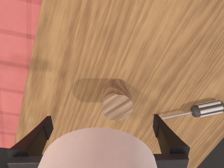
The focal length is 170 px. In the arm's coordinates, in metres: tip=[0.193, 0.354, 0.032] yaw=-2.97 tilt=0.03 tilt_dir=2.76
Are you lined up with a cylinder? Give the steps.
Cylinder: pixel (116, 100)
Going straight down, the gripper lands at: (104, 69)
Gap right in the picture ≈ 0.017 m
Gap up in the picture ≈ -0.025 m
Picture right, in the arm's axes = (cos(yaw), sin(yaw)) = (cos(-2.97), sin(-2.97)) = (-0.985, -0.171)
Picture up, in the arm's axes = (-sin(yaw), cos(yaw)) = (0.171, -0.985)
Move = gap right × picture right + gap up × picture up = 0.017 × (-0.985, -0.171) + (-0.025) × (0.171, -0.985) = (-0.021, 0.022) m
New position = tip + move = (0.193, 0.354) + (-0.021, 0.022) = (0.172, 0.376) m
Length of the move = √((-0.021)² + 0.022²) = 0.030 m
Lined up (within 0.02 m)? 0.030 ≥ 0.02, so no
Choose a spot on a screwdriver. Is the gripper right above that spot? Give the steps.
Screwdriver: pixel (203, 109)
Going straight down, the gripper lands at: (104, 69)
Gap right in the picture ≈ 0.166 m
Gap up in the picture ≈ -0.069 m
Picture right, in the arm's axes = (cos(yaw), sin(yaw)) = (cos(-2.97), sin(-2.97)) = (-0.985, -0.171)
Picture up, in the arm's axes = (-sin(yaw), cos(yaw)) = (0.171, -0.985)
Move = gap right × picture right + gap up × picture up = 0.166 × (-0.985, -0.171) + (-0.069) × (0.171, -0.985) = (-0.175, 0.040) m
New position = tip + move = (0.193, 0.354) + (-0.175, 0.040) = (0.018, 0.394) m
Length of the move = √((-0.175)² + 0.040²) = 0.180 m
Lined up (within 0.02 m)? 0.180 ≥ 0.02, so no
